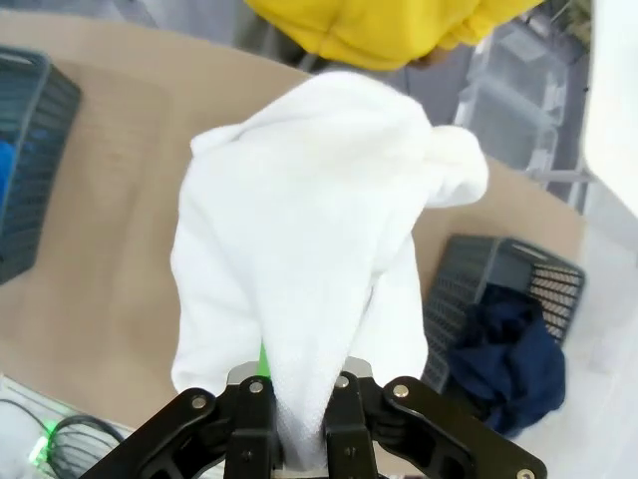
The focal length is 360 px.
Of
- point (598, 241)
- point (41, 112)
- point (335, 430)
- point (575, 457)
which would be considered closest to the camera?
point (335, 430)

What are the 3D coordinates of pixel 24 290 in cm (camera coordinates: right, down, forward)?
(-45.0, 6.3, 42.3)

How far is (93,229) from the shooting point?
436 millimetres

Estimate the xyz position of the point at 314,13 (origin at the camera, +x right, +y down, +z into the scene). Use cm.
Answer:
(-0.6, -35.1, 46.3)

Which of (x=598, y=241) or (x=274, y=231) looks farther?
(x=598, y=241)

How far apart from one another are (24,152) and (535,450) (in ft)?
6.821

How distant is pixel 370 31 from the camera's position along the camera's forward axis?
0.475 metres

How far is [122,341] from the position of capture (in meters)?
0.466

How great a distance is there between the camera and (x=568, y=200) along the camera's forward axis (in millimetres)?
1634

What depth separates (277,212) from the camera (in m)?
0.125

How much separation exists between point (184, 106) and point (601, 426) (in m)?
1.812

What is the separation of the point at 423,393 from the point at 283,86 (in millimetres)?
450

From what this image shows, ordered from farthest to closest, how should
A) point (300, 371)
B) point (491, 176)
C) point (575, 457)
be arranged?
point (575, 457) → point (491, 176) → point (300, 371)

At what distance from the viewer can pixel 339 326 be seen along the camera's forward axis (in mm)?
110

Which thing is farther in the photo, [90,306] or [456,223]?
[456,223]

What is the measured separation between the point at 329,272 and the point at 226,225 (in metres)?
0.043

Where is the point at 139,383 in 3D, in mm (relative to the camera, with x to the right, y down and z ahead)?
(-272, 203, 479)

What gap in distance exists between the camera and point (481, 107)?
1455mm

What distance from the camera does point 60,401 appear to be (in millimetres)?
455

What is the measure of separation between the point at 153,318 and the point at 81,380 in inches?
6.96

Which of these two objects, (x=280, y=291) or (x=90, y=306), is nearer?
(x=280, y=291)

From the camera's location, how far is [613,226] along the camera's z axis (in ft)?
4.492

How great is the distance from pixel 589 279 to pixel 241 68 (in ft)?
5.939
